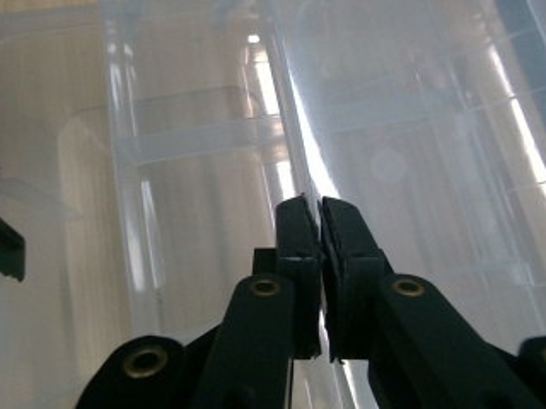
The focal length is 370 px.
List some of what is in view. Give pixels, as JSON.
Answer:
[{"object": "clear lid", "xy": [296, 161]}]

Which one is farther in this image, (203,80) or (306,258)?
(203,80)

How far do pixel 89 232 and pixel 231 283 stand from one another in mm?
118

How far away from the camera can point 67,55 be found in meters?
0.330

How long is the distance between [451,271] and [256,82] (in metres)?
0.221

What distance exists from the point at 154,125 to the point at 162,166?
37 millimetres

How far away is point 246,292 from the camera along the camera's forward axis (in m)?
0.070

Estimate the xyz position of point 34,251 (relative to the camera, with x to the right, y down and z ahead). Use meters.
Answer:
(-0.183, 0.036, 0.287)

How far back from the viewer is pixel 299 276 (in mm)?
79

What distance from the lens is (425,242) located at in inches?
10.18

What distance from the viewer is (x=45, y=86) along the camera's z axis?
32.2cm

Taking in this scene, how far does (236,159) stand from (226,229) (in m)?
0.060

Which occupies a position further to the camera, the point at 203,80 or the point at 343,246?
the point at 203,80

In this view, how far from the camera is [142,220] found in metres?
0.294

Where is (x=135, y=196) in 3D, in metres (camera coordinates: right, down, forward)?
(-0.109, -0.006, 0.297)

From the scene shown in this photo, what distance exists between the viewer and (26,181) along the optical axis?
30.0 cm

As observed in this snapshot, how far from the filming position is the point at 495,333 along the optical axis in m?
0.249

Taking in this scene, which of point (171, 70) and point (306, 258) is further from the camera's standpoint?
point (171, 70)
